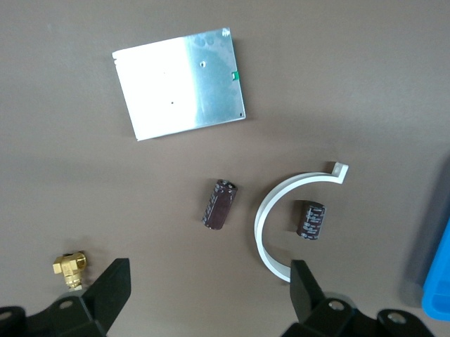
(1) Which side of the dark cylindrical electrolytic capacitor at (313, 210) do I put my fingers on to slide it farther from the gripper, left or right, in the camera view? Answer in JSON.
Solution: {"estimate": "left"}
(2) In the image, which direction should the dark brown electrolytic capacitor at (223, 193) be nudged to increase its distance from the dark cylindrical electrolytic capacitor at (313, 210), right or left? Answer in JSON.
Solution: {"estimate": "left"}
